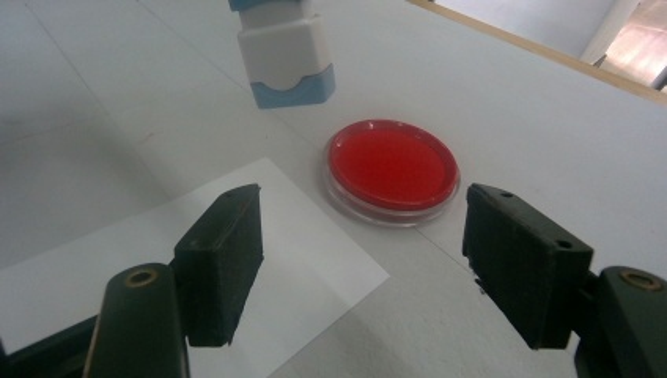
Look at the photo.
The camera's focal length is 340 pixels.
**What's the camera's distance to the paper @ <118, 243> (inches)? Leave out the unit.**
6.2

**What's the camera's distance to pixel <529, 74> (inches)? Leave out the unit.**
12.9

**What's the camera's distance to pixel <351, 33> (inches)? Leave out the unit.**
14.1

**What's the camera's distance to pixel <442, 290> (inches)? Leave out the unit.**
6.2

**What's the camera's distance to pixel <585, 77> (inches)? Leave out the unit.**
13.1

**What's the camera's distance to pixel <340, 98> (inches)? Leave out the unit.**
10.5

